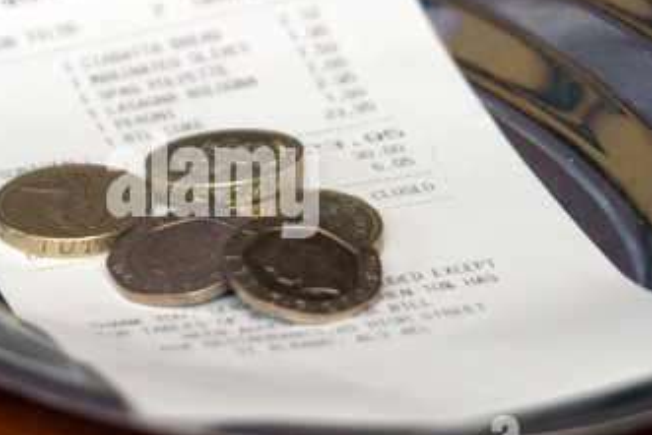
Compute the real length of the coin @ (x=300, y=272).
=> 2.1cm
i need the depth for the coin @ (x=300, y=272)
A: 29.1cm
B: 45.5cm
C: 18.6cm
=> A
